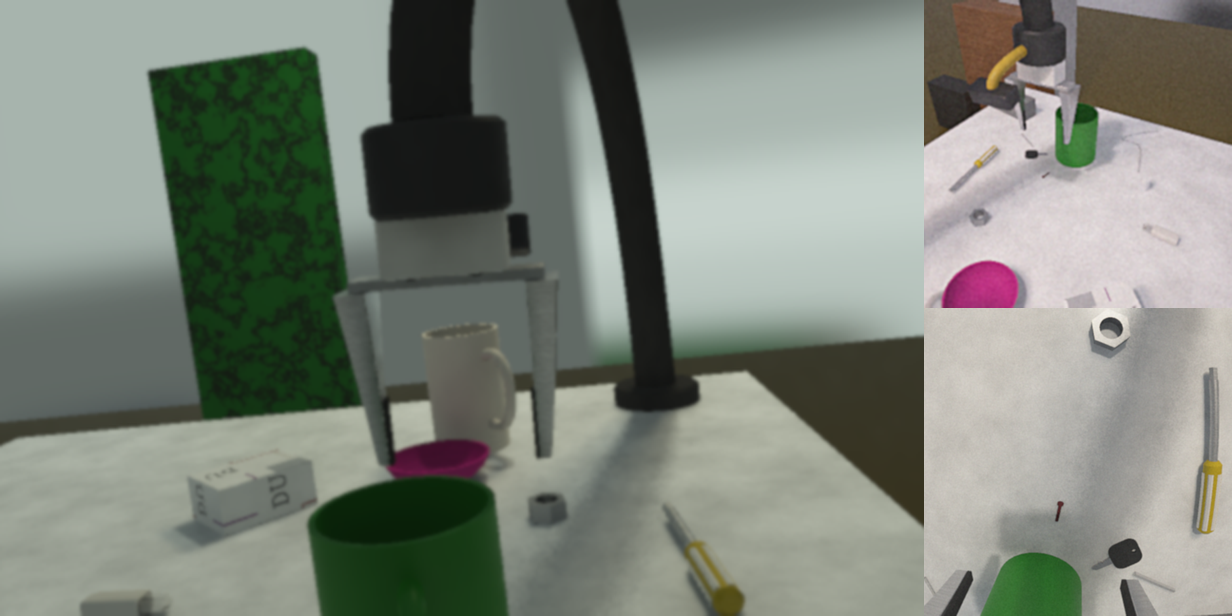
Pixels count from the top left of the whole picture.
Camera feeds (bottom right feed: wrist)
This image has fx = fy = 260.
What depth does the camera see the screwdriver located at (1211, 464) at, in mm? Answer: The distance between the lens and the screwdriver located at (1211, 464) is 184 millimetres.
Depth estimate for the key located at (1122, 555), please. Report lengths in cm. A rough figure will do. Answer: From where the picture was taken, the key located at (1122, 555) is about 22 centimetres away.
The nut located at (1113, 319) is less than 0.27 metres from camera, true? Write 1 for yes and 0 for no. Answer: 1
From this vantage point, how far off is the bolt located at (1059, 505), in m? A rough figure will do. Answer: Measured from the camera, the bolt located at (1059, 505) is 0.20 metres away.
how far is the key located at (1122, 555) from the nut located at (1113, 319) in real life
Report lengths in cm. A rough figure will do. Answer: The Euclidean distance from the nut located at (1113, 319) to the key located at (1122, 555) measures 19 centimetres.
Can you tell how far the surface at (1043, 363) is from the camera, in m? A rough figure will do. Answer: The distance from the camera to the surface at (1043, 363) is 0.18 metres.
